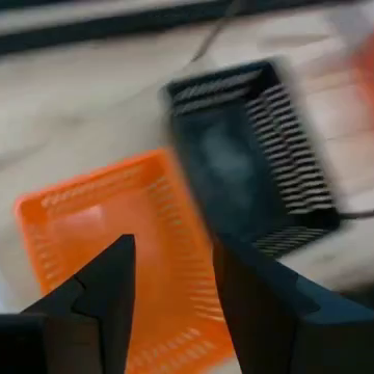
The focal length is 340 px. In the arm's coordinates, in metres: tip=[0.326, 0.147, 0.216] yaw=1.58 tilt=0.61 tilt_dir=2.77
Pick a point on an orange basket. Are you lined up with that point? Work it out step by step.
Orange basket: at (79, 222)
Going straight down, the gripper lands at: (96, 258)
Error right in the image ≈ -0.019 m
Error up in the image ≈ 0.032 m
Image right, in the arm's axes = (cos(yaw), sin(yaw)) = (cos(1.58), sin(1.58)) = (-0.009, 1.000)
Image up, in the arm's axes = (-sin(yaw), cos(yaw)) = (-1.000, -0.009)
Move = error right × image right + error up × image up = -0.019 × (-0.009, 1.000) + 0.032 × (-1.000, -0.009) = (-0.032, -0.019) m
New position = tip + move = (0.326, 0.147) + (-0.032, -0.019) = (0.294, 0.128) m
Length of the move = √((-0.032)² + (-0.019)²) = 0.037 m
Lined up (within 0.02 m)? 0.037 ≥ 0.02, so no
